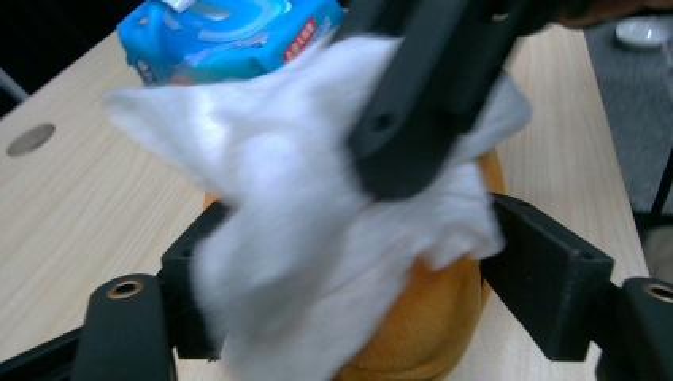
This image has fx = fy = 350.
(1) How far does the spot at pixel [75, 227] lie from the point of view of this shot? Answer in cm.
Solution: 26.2 cm.
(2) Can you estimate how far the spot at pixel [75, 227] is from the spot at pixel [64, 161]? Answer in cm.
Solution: 9.8 cm.
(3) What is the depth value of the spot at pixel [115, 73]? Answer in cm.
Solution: 41.5 cm.
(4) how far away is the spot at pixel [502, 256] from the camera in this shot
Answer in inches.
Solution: 3.4 in.
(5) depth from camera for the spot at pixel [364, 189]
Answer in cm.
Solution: 5.8 cm.
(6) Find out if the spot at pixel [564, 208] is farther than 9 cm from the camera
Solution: Yes.
